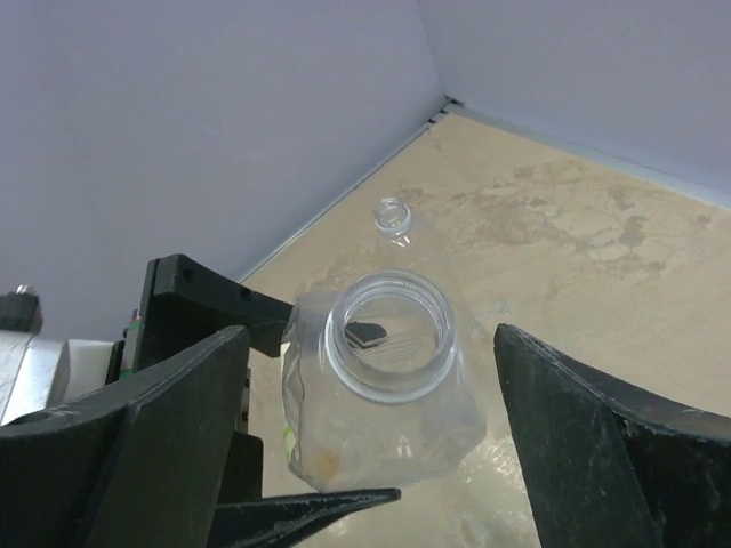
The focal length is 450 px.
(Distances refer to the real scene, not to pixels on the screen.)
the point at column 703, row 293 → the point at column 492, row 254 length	224mm
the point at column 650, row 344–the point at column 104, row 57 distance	685mm
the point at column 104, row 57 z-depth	532mm
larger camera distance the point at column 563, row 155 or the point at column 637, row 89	the point at column 563, row 155
